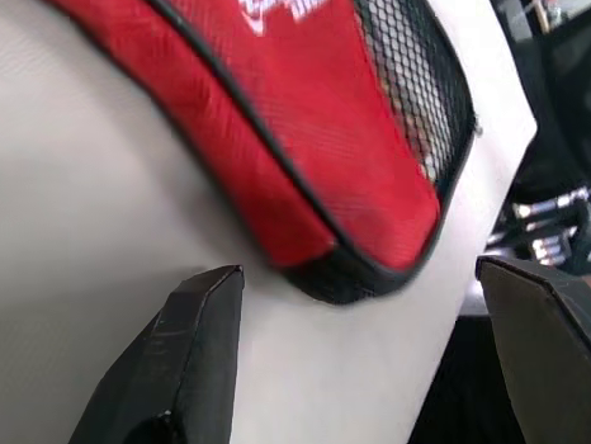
If you measured from the camera, would the spot at <586, 335> or the spot at <69, 6> be closer?
spot at <586, 335>

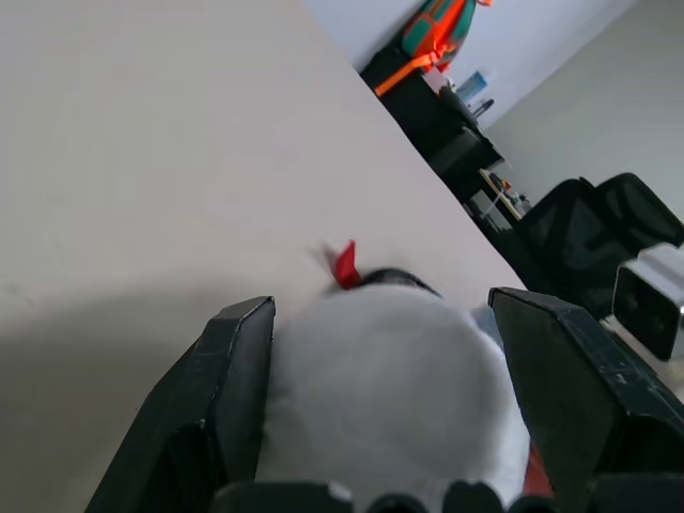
If you measured from the camera, would the spot at <239, 271> or the spot at <414, 382> be closer?
spot at <414, 382>

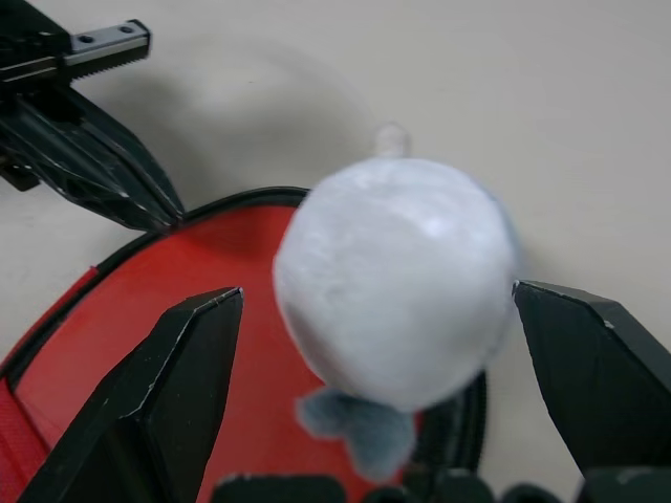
If you measured from the camera, would the spot at <239, 220> or the spot at <401, 385> be closer?
spot at <401, 385>

